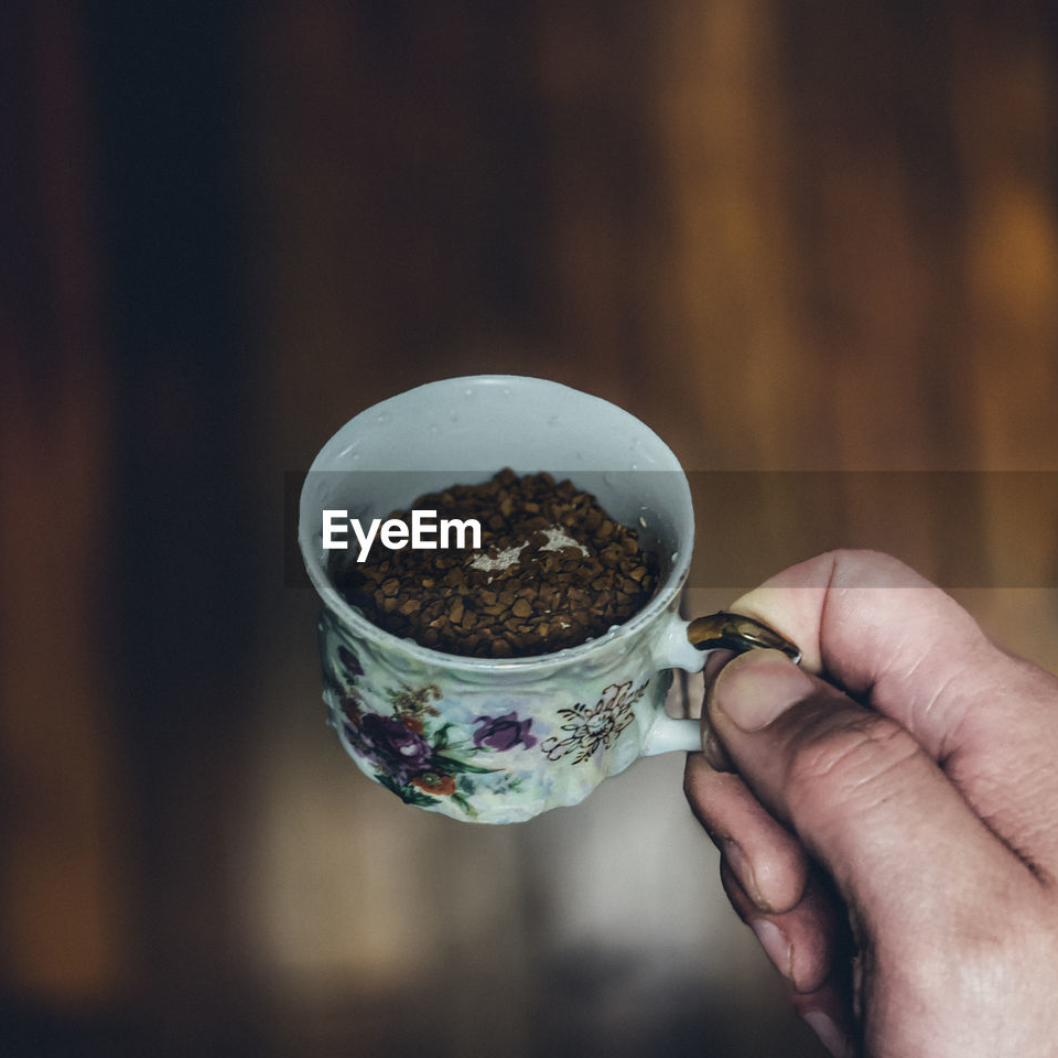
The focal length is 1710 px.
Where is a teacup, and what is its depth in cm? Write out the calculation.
Position in the image: (507, 701)
Edge pixels: (482, 376), (529, 816)
Apparent span = √((529 - 482)² + (816 - 376)²) = 443 px
Actual span ≈ 7.6 cm
Distance from the camera = focal length · actual span / apparent span = 1710 · 7.6 / 443 = 29.3 cm
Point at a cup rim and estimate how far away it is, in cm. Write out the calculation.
Position in the image: (495, 661)
Edge pixels: (300, 547), (690, 563)
Apparent span = √((690 - 300)² + (563 - 547)²) = 390 px
Actual span ≈ 6.2 cm
Distance from the camera = focal length · actual span / apparent span = 1710 · 6.2 / 390 = 27.2 cm
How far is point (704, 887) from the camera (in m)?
0.350
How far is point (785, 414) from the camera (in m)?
0.402
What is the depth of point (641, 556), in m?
0.303
